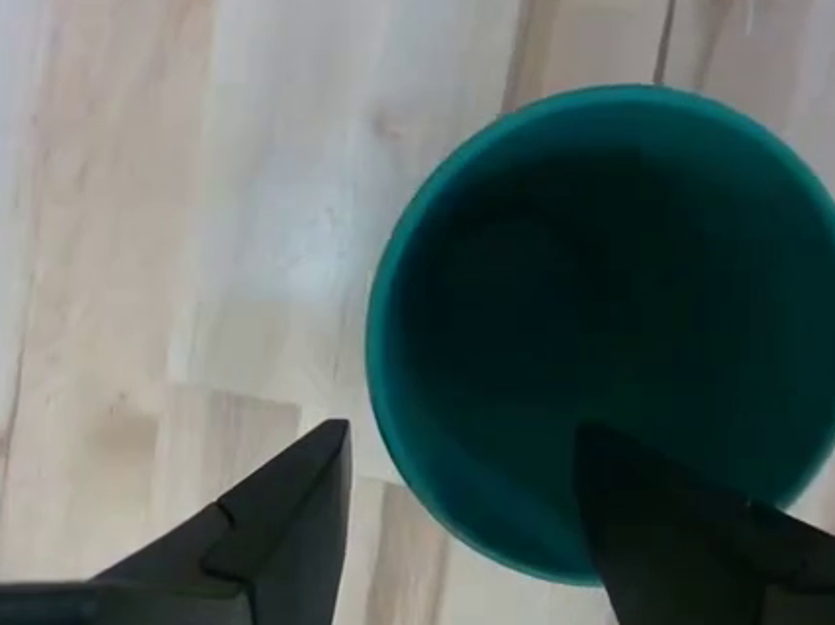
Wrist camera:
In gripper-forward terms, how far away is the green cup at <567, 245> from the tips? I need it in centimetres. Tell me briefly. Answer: Something like 8.7 centimetres.
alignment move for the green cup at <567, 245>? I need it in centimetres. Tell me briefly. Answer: 3.3 centimetres right and 1.7 centimetres up, then it's aligned.
